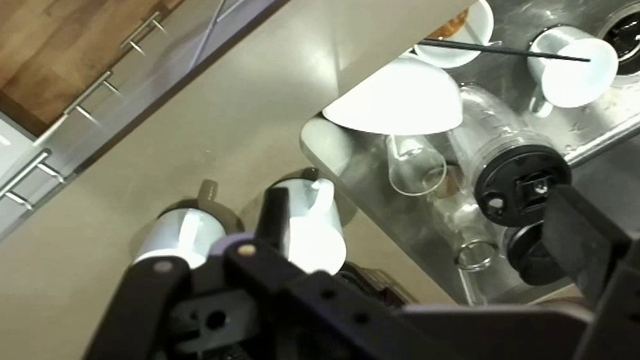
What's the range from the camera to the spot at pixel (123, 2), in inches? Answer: About 50.6in from the camera.
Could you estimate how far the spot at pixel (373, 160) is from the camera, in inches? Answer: It's 25.7in away.
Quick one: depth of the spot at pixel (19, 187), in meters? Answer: Somewhere near 0.621m.
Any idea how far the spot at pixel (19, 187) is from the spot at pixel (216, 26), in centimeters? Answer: Estimated: 34.6cm.
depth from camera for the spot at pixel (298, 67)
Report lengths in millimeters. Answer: 406mm.
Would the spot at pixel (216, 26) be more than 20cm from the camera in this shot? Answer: Yep
